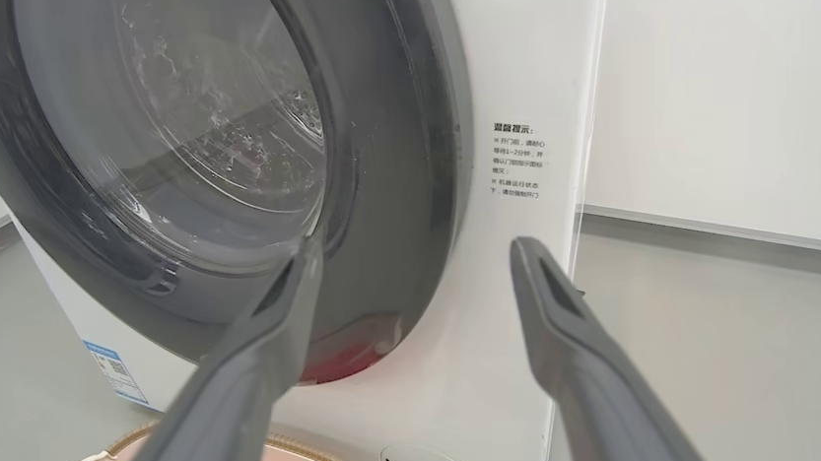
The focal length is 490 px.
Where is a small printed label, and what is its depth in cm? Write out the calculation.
Pixel: (517, 164)
Endpoints: (516, 197), (521, 124)
Apparent span = sqrt((521 - 516)^2 + (197 - 124)^2) = 73 px
Physical span: about 4.3 cm
Depth = focal length * physical span / apparent span = 490 * 4.3 / 73 = 28.9 cm
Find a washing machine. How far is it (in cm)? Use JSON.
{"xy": [259, 43], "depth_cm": 33.5}
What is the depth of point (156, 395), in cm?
61.0
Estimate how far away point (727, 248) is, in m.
0.88
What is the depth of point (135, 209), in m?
0.45
